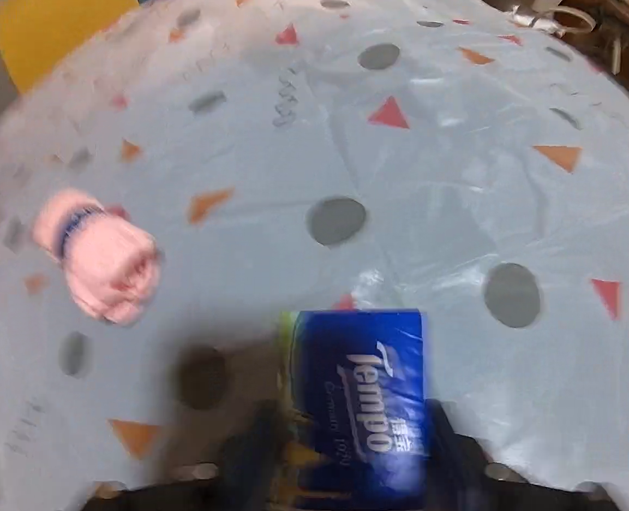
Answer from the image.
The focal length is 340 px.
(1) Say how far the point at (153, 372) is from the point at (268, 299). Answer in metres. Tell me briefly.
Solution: Straight-line distance, the point at (153, 372) to the point at (268, 299): 0.071 metres.
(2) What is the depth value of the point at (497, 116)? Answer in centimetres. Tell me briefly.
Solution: Measured from the camera, the point at (497, 116) is 19.0 centimetres away.
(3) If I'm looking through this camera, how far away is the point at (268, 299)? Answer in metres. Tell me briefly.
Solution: The point at (268, 299) sits 0.156 metres from the camera.
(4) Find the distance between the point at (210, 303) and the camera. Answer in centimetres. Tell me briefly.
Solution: The distance between the lens and the point at (210, 303) is 16.2 centimetres.
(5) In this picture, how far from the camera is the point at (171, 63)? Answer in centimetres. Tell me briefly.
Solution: Along the camera's viewing axis, the point at (171, 63) is 28.4 centimetres out.
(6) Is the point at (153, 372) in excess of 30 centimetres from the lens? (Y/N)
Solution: N
